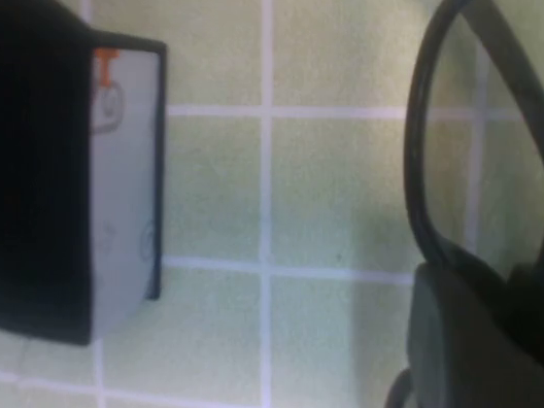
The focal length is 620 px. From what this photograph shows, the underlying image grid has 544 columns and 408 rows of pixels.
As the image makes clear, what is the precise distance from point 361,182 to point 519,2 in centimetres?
4.8

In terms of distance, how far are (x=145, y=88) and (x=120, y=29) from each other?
1.9 cm

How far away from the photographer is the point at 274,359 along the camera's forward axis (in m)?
0.156

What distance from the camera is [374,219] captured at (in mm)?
144

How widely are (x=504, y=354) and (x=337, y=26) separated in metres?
0.079

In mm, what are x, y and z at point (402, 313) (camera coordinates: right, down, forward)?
(30, 25, 146)

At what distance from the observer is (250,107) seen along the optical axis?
0.144 m

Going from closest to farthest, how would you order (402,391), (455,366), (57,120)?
(455,366) < (57,120) < (402,391)

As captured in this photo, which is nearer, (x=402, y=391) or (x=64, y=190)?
(x=64, y=190)

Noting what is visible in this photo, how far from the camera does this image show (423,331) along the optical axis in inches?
4.25

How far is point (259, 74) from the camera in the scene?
0.142 m

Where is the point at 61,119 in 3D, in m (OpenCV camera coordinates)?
(-0.040, -0.016, 0.117)

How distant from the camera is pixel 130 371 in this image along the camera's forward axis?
0.166 metres

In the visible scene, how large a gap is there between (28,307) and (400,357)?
83 millimetres

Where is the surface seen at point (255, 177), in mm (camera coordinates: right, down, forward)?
(-4, -6, 148)

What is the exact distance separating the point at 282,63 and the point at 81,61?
45mm

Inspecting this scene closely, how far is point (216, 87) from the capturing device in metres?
0.145

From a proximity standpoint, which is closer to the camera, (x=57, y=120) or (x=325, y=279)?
(x=57, y=120)

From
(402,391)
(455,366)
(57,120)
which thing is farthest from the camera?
(402,391)

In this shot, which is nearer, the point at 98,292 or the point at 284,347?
the point at 98,292

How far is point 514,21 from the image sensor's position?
0.128 metres

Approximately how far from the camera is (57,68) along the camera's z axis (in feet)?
0.384

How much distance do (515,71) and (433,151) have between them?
23 millimetres
